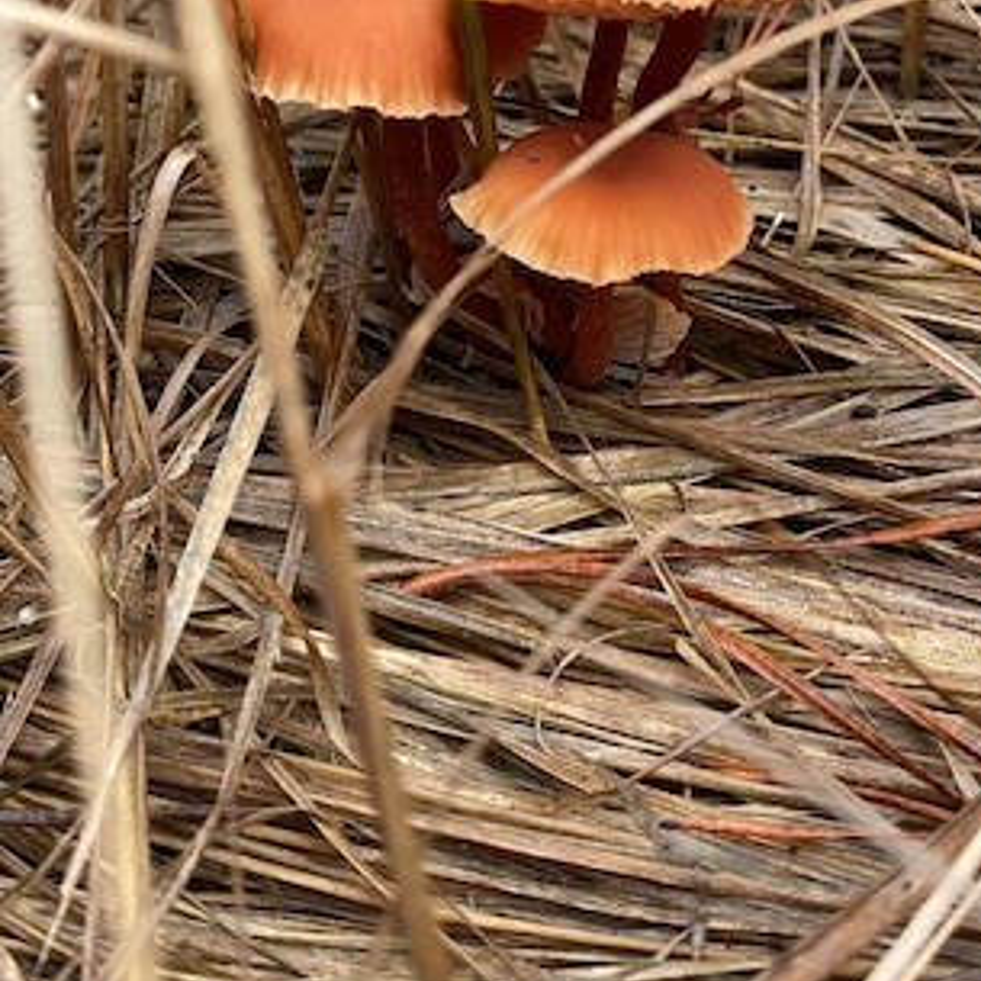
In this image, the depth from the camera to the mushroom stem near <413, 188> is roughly 31.2cm.
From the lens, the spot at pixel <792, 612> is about 29.0cm away.
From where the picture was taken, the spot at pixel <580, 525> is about 30.4cm away.
